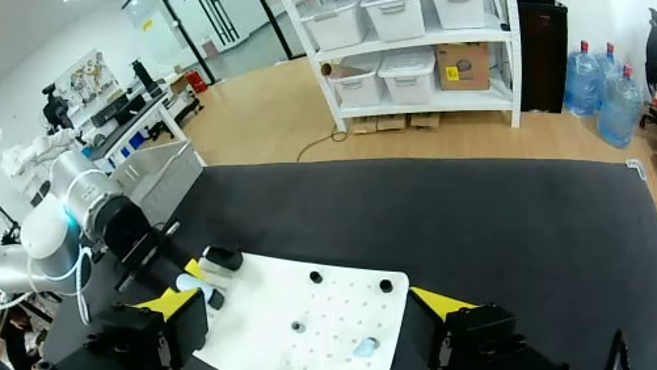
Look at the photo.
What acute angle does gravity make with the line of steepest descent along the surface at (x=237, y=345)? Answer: ~90°
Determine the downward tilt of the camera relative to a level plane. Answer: ~42°
